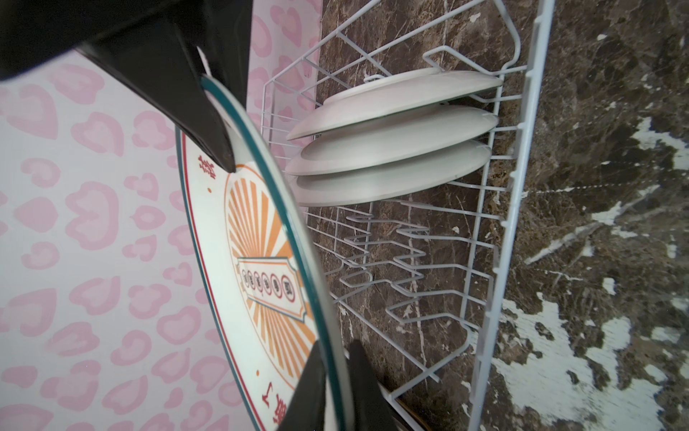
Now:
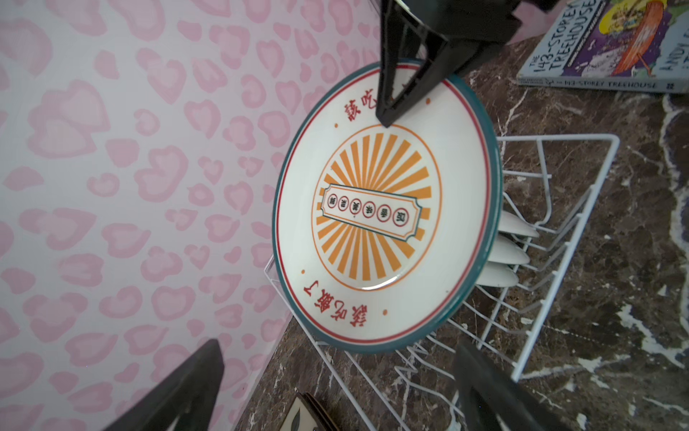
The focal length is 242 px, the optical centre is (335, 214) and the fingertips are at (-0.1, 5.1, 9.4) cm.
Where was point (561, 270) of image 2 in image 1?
[529, 119]
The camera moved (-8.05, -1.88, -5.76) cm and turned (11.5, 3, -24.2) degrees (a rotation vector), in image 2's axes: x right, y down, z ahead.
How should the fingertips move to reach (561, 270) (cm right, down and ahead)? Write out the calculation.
Match in image 1: (529, 119)
Lens distortion: small
Without the rotation = (529, 119) rotated by (-11.5, -3, 24.2) degrees = (516, 251)
Shift in x = 516 - 561 = -45 px
Pixels from centre = 516 - 335 = 181 px
Depth = (focal length · move right - pixels from centre · move ahead) / shift = (242 · (-8.05) - 181 · (-5.76)) / (-45) = (-1948.1 - (-1042.56)) / (-45) = -905.54 / (-45) = 20.1 cm
Right of the camera ≈ 18.9 cm
Down from the camera ≈ 4.4 cm
From the fingertips = (right, down, depth) - fingertips = (18.9, 4.4, 20.1) - (-0.1, 5.1, 9.4) = (19.0, -0.7, 10.7) cm
Would closing now pinch that exact spot? no
